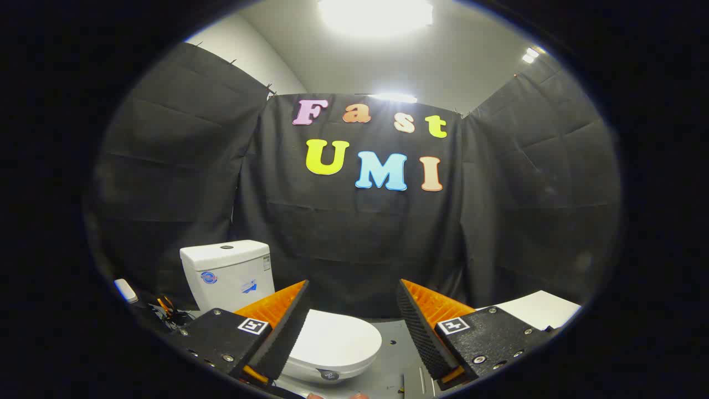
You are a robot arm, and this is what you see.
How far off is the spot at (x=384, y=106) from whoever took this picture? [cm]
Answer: 135.9 centimetres
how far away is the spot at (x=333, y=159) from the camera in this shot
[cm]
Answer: 127.1 centimetres
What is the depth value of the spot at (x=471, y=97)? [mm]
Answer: 1803 millimetres
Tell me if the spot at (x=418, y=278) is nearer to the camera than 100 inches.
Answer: Yes
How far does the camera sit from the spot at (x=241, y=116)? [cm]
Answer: 104.0 centimetres
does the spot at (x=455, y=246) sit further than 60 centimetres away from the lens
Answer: Yes
